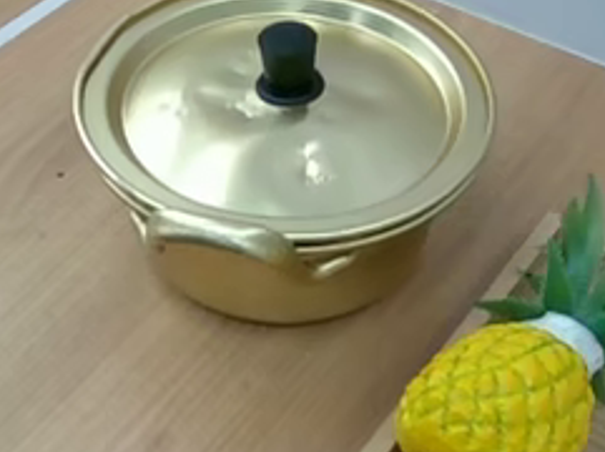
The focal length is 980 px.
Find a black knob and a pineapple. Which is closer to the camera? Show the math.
Black knob: pixel (292, 81), depth ≈ 38.2 cm
Pineapple: pixel (493, 420), depth ≈ 30.9 cm
Comparison: 30.9 < 38.2
Closer to the camera: pineapple
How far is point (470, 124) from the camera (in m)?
0.387
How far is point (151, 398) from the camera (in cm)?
39.1
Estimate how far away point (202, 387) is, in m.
0.395
